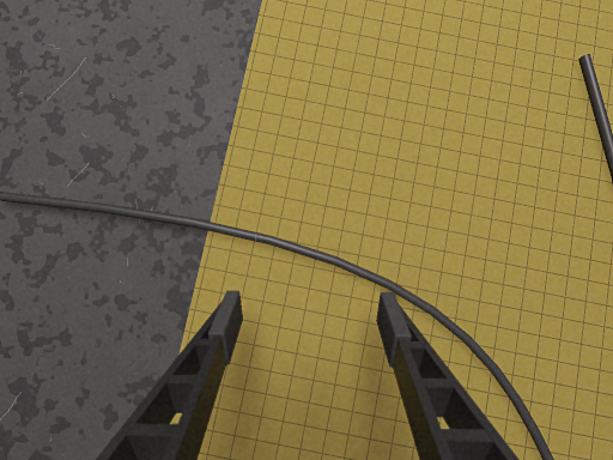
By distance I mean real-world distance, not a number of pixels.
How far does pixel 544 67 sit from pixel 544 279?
4.94 inches

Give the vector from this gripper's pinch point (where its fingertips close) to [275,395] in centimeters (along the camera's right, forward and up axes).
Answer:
(-1.8, 2.6, -5.5)

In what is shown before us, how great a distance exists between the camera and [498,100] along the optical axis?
0.540ft

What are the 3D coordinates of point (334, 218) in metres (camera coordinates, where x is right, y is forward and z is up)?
(0.016, 0.157, 0.006)

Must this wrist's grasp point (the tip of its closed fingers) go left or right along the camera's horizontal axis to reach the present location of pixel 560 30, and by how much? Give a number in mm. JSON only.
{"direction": "right", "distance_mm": 153}

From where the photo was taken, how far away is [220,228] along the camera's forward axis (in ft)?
0.493

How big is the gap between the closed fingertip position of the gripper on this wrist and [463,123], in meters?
0.137

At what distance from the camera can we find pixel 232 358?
150mm

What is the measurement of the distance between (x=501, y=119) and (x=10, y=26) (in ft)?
0.969

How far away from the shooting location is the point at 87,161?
0.524 feet

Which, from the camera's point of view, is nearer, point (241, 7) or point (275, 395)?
point (275, 395)

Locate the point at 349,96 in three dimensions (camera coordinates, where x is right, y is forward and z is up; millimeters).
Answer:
(25, 163, 78)

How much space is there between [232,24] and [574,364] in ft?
0.901

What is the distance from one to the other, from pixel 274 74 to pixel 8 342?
20.8 centimetres

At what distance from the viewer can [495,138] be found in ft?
0.534

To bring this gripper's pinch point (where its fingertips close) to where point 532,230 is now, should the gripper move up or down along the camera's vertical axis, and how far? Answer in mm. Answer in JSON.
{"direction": "up", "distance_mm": 33}

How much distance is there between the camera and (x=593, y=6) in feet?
0.561

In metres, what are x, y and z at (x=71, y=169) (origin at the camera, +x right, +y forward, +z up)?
(-0.134, 0.159, 0.034)

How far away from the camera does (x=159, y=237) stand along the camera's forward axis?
15.7cm

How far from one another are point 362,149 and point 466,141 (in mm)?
61

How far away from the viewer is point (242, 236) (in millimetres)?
151

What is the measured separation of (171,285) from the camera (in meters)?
0.155
